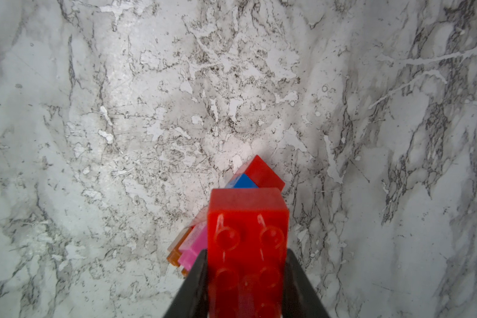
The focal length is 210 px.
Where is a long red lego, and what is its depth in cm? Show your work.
Location: (249, 213)
Endpoints: (208, 261), (284, 261)
Span in the image = 284 − 208 = 76 px
Actual span ≈ 3.1 cm
Depth = focal length × actual span / span in the image = 210 × 3.1 / 76 = 8.6 cm
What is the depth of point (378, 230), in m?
0.218
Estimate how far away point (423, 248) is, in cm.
23.1
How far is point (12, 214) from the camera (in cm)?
16.5
